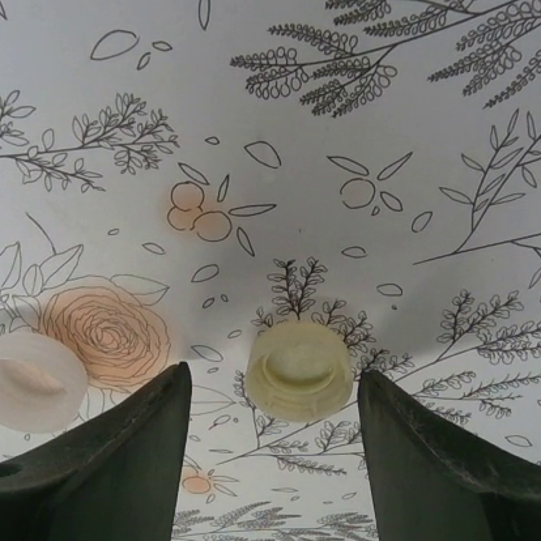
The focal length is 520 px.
To move the view from the yellowish cap near (301,370) over to the pale cap near (26,379), should the frame pan left or right? Return JSON.

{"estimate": "left"}

If the picture stays fixed, which way must the frame move to put the pale cap near (26,379) in the centre, left or right? Return JSON.

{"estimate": "left"}

